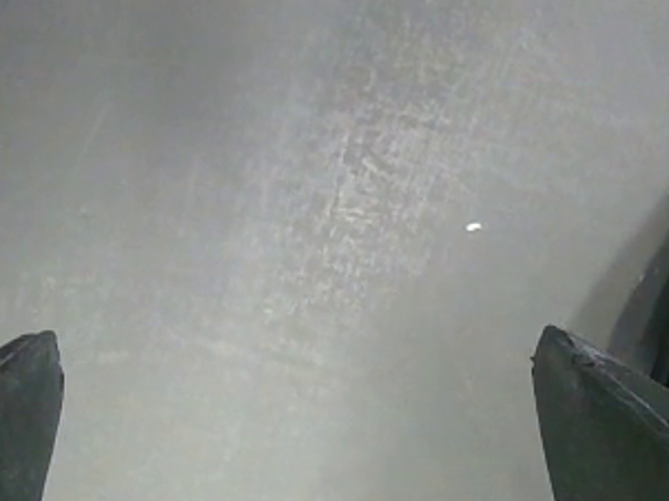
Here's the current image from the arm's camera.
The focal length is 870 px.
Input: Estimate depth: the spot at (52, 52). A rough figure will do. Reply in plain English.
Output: 20 cm.
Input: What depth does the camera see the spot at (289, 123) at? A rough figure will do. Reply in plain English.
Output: Approximately 22 cm.
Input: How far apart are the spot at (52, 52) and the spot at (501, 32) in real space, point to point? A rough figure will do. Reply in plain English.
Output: It comes to 11 cm.
